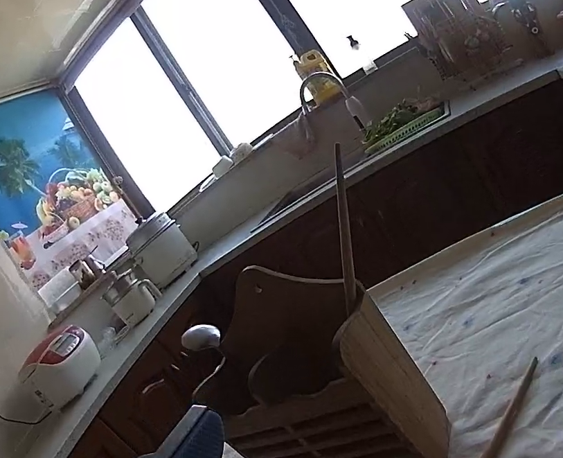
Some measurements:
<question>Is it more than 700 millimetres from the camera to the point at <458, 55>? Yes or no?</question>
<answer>Yes</answer>
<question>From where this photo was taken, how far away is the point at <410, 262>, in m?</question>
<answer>1.339 metres</answer>
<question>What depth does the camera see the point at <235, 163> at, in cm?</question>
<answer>209.9 centimetres</answer>
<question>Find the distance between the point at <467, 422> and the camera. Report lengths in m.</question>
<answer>0.276 metres</answer>
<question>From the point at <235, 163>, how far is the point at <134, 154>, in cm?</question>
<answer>77.1 centimetres</answer>
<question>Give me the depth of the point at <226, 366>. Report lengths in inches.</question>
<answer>13.1 inches</answer>
